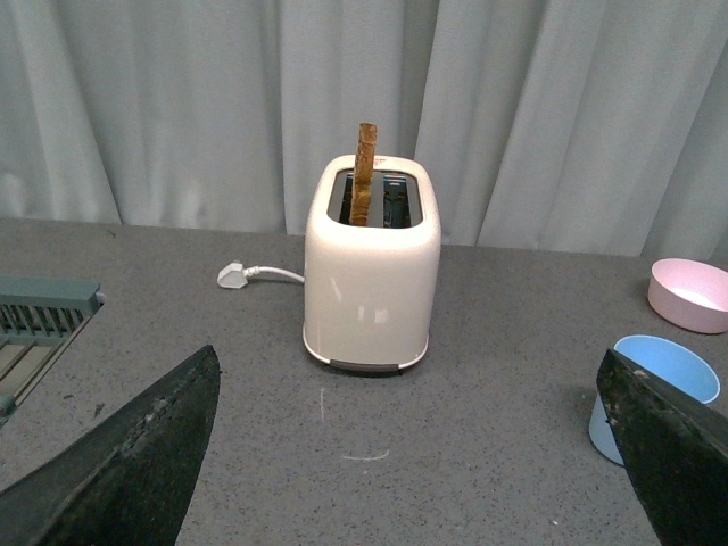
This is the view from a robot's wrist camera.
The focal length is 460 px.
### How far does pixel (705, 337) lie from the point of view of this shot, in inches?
22.3 in.

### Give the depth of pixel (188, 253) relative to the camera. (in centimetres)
67.0 cm.

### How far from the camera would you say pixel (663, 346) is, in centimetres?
40.6 cm.

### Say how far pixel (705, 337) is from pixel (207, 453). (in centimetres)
59.7 cm.

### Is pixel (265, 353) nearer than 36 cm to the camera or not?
No.

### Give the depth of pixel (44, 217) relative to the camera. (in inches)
29.2 in.

